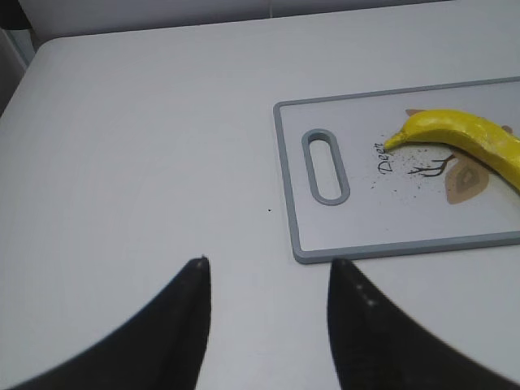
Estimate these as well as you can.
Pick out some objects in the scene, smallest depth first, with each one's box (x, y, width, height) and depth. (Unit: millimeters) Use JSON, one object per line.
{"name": "white cutting board", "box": [274, 78, 246, 185], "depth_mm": 383}
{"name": "yellow banana", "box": [384, 110, 136, 81], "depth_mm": 390}

